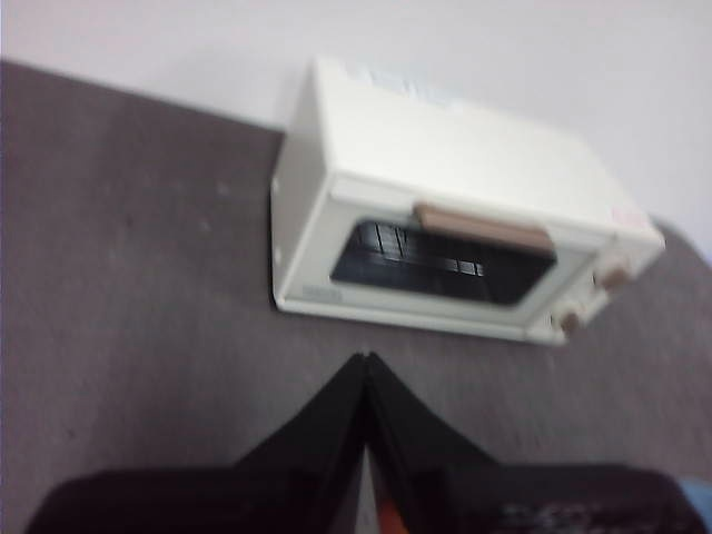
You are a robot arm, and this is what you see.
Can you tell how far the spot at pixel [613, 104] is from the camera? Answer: 79.7 cm
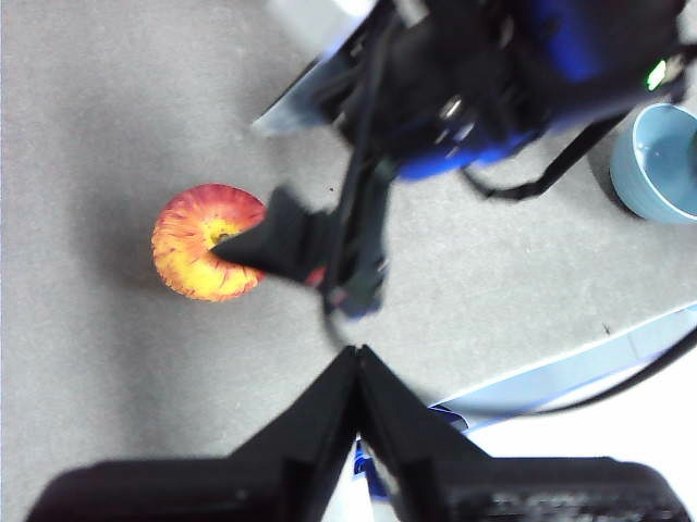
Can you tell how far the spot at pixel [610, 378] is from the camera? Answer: 43.3 cm
